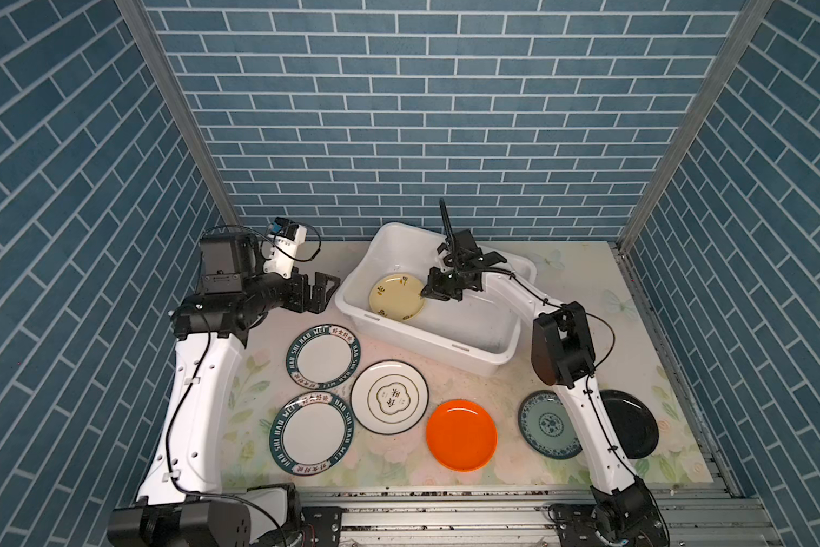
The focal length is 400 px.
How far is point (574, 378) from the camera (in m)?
0.69
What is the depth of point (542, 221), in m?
1.21
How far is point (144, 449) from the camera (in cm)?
80.4
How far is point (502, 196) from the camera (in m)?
1.14
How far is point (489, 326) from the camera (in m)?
1.04
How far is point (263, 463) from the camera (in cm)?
82.9
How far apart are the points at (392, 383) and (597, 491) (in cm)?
46.0
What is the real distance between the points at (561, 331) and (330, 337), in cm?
57.7
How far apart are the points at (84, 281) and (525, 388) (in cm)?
89.0
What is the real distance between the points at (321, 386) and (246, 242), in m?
0.47
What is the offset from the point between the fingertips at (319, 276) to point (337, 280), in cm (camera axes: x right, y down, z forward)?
4.2, 0.7, -3.4
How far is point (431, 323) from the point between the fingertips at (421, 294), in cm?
8.4
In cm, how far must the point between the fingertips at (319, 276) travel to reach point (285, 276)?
10.5
